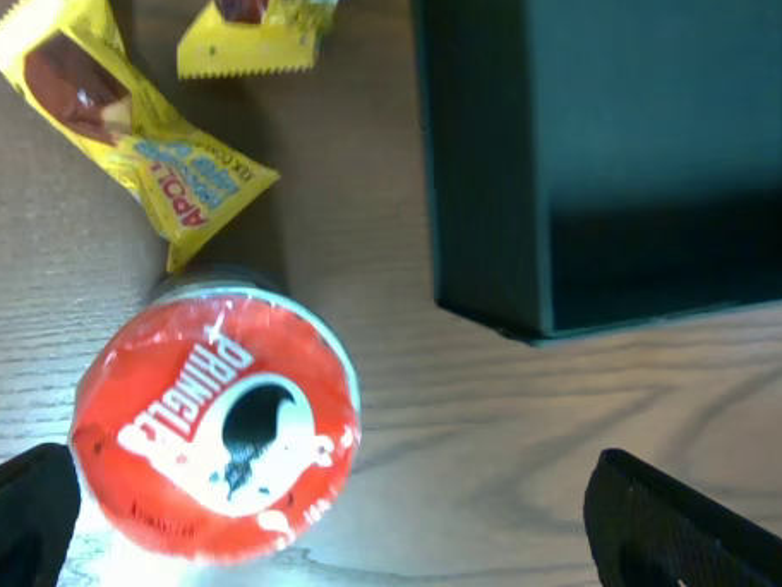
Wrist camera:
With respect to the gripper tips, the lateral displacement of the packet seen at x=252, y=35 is 1.1 in left.
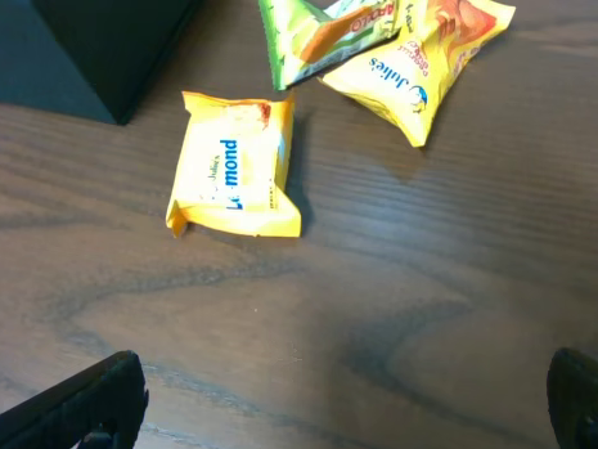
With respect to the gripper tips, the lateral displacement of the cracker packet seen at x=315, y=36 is 0.6 in left.
